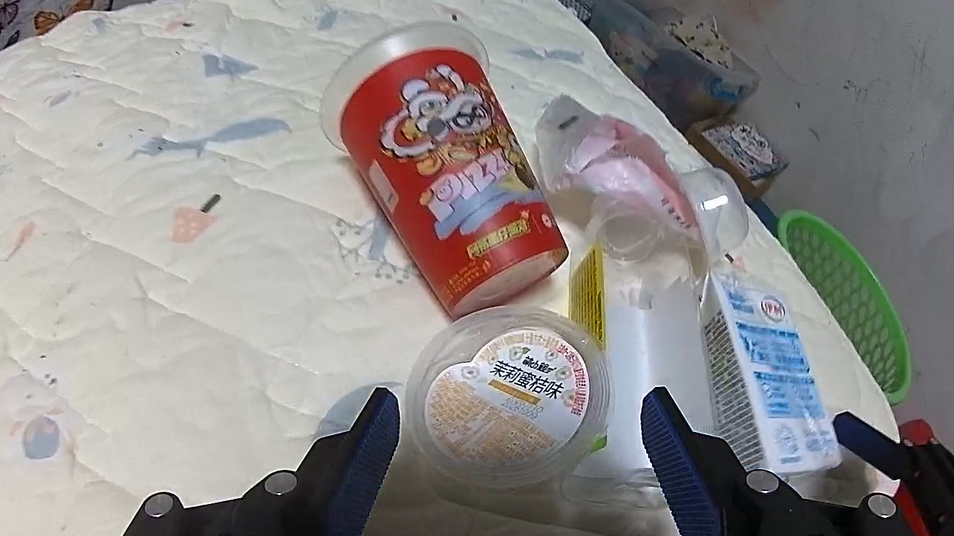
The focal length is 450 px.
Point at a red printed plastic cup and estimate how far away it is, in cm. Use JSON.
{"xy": [415, 109], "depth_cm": 16.6}
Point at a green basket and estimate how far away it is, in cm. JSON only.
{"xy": [823, 254], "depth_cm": 51.6}
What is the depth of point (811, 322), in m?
0.291
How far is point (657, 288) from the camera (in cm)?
25.2
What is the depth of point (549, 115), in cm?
25.9
